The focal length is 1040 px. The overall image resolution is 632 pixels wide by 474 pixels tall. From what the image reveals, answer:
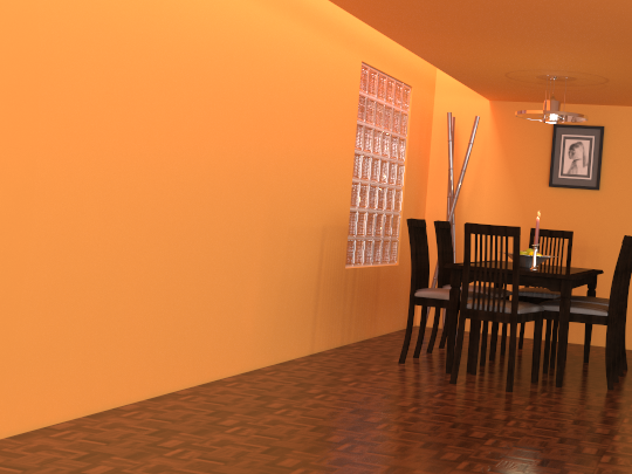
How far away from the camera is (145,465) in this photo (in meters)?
3.16

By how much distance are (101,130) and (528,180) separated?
173 inches

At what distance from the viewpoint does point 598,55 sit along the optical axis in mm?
5257

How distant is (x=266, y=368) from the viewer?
17.1 feet

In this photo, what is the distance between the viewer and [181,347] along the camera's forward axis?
174 inches

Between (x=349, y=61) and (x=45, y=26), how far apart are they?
9.29ft

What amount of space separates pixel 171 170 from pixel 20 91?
99 centimetres

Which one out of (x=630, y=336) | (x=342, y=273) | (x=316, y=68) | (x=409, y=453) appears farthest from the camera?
(x=630, y=336)

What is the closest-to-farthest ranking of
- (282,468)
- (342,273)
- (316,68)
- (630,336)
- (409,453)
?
1. (282,468)
2. (409,453)
3. (316,68)
4. (342,273)
5. (630,336)

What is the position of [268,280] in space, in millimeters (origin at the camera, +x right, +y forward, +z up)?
(-233, 5185, -214)

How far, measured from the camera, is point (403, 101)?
23.2 feet

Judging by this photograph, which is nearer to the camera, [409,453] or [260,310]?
[409,453]

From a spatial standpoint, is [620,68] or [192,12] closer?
[192,12]

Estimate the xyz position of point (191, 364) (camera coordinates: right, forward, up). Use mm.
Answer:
(-531, 4506, -546)

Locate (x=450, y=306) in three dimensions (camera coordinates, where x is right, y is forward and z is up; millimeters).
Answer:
(706, 5438, -363)

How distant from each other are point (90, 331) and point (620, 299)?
3.27m

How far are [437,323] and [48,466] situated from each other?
3494 millimetres

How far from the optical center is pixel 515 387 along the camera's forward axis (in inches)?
202

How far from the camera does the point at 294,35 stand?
5.23m

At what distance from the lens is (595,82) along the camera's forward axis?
6.21 meters

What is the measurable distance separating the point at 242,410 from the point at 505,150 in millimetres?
4045

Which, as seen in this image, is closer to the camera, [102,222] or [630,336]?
[102,222]

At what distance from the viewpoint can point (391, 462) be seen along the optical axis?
11.1 feet
